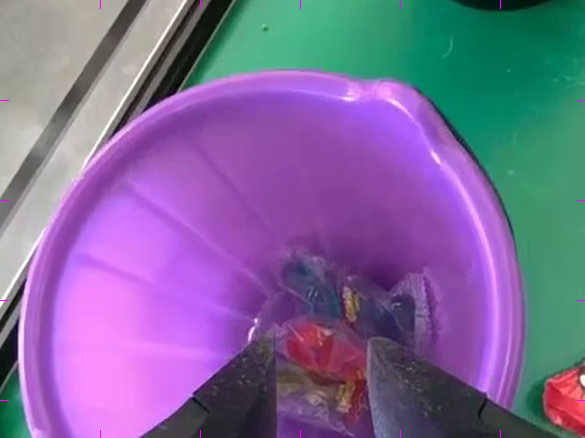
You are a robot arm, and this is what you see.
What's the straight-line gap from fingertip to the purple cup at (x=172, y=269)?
14 centimeters
